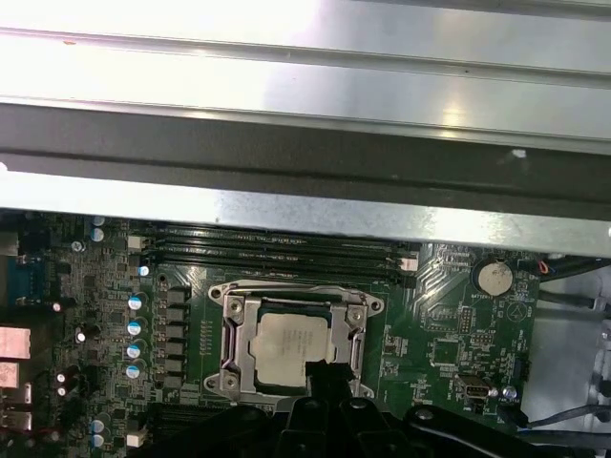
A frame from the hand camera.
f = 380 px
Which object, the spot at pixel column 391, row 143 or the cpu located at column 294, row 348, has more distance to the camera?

cpu located at column 294, row 348

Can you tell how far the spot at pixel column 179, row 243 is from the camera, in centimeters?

22.1

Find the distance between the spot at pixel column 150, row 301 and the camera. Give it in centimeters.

22.6

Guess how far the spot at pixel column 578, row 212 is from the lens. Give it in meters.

0.070

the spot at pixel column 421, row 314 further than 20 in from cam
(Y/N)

N

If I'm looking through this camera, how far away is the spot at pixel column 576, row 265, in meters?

0.232

